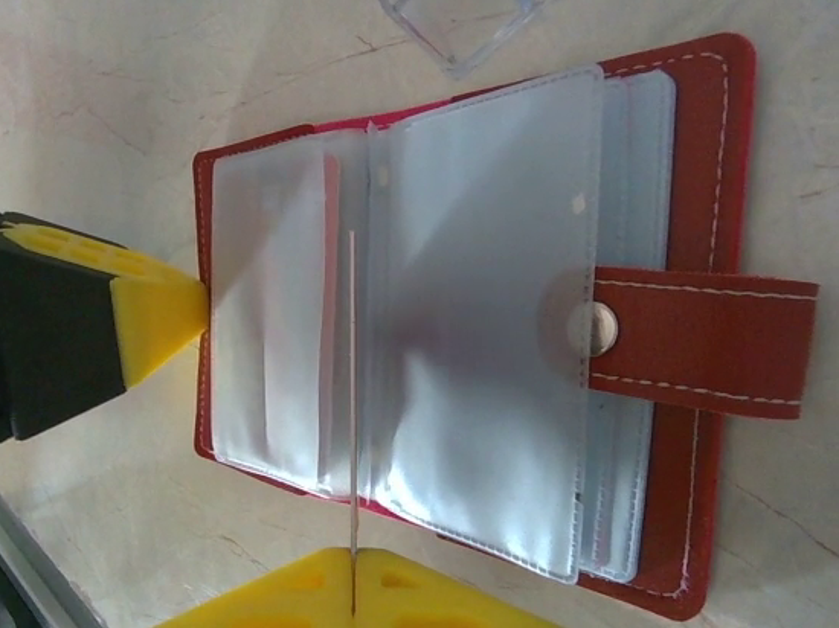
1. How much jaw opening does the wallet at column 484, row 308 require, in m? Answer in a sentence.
A gripper closing on the wallet at column 484, row 308 needs an opening of about 0.101 meters.
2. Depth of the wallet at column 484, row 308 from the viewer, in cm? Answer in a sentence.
In camera coordinates, the wallet at column 484, row 308 has a depth of 12.5 centimeters.
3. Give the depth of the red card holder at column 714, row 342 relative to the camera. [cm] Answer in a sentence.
The red card holder at column 714, row 342 sits 9.8 centimeters from the camera.
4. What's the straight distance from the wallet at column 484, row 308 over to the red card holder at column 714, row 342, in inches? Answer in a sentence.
As the crow flies, the wallet at column 484, row 308 to the red card holder at column 714, row 342 is 1.7 inches.
